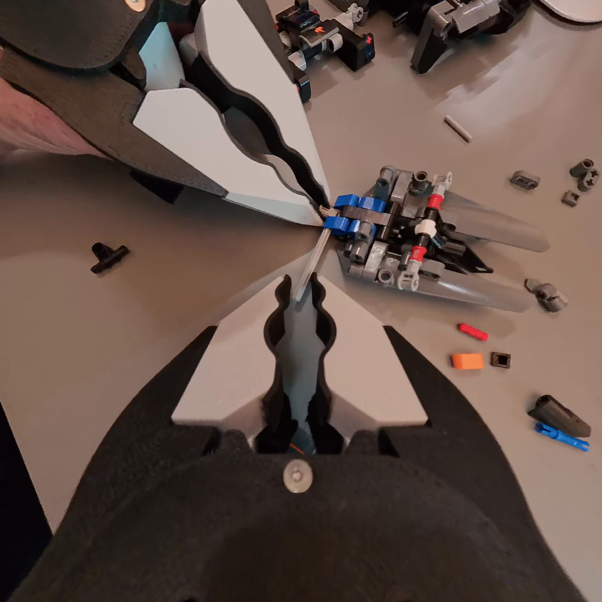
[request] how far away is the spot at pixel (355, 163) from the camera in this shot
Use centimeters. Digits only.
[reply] 17.2
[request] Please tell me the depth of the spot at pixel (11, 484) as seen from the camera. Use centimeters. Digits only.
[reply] 13.9
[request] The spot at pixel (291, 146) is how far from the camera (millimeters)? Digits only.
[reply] 126
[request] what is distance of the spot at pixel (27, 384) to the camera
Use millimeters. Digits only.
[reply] 146
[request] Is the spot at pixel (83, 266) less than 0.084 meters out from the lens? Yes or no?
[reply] no
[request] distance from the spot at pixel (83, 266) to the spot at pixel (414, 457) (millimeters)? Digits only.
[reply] 202
